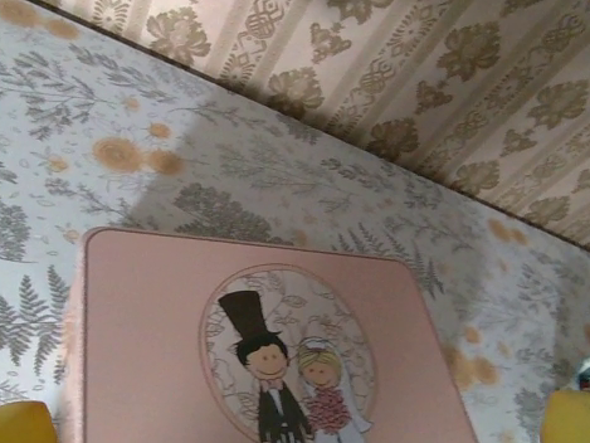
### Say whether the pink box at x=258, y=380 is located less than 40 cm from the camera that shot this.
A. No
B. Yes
B

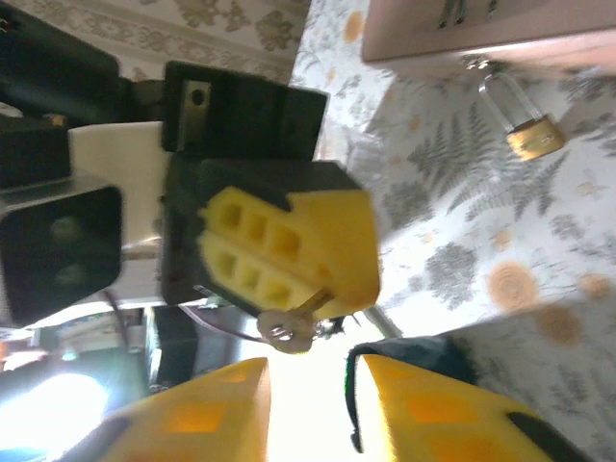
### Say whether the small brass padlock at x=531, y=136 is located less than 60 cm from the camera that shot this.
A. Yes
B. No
A

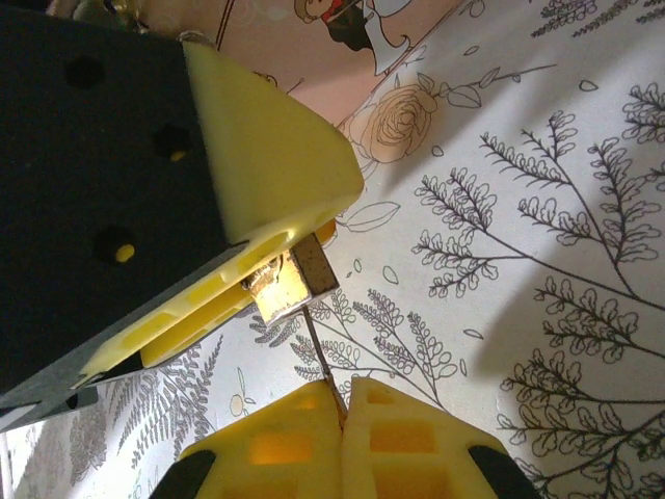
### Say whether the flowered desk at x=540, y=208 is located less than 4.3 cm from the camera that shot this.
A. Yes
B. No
B

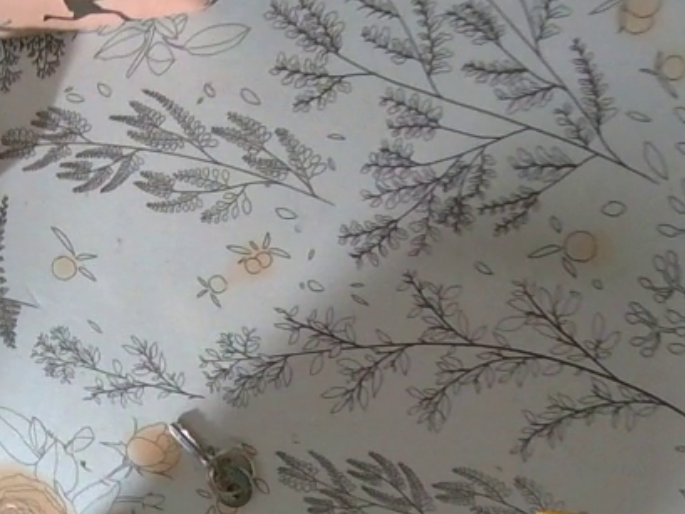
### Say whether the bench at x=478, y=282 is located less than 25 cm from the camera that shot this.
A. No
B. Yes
B

